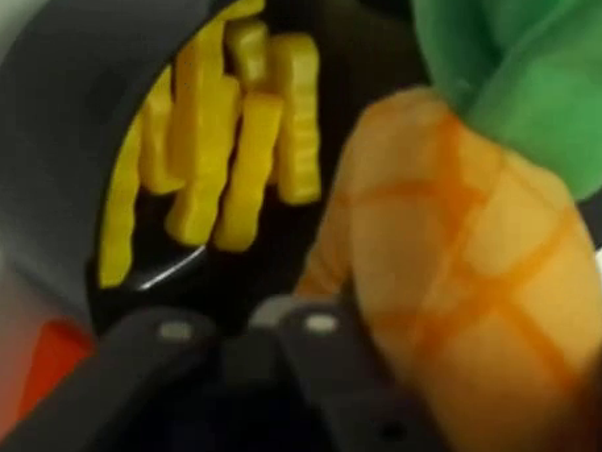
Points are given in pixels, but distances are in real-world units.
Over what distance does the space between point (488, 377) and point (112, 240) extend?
0.538 feet

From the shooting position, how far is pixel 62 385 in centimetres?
11.4

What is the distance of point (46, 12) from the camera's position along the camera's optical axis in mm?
240

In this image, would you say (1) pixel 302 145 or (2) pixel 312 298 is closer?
(2) pixel 312 298

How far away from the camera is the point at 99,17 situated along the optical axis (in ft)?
0.721

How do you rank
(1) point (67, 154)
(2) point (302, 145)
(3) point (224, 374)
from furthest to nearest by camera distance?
(2) point (302, 145) → (1) point (67, 154) → (3) point (224, 374)

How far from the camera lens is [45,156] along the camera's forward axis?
0.703ft

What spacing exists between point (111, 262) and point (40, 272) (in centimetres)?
3.8

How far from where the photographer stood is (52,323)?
273 mm

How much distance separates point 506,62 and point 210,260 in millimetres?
179

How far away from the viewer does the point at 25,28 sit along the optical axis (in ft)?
0.796

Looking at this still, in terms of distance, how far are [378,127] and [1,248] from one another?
0.151 meters

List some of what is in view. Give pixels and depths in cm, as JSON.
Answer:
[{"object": "black pot", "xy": [63, 117], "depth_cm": 21.0}]

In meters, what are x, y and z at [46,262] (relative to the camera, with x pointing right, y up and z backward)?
(-0.059, -0.008, -0.223)

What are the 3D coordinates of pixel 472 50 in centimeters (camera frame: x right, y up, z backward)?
(2.5, 2.6, -14.1)

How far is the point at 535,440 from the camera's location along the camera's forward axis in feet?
0.387

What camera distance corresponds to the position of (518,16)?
137 mm
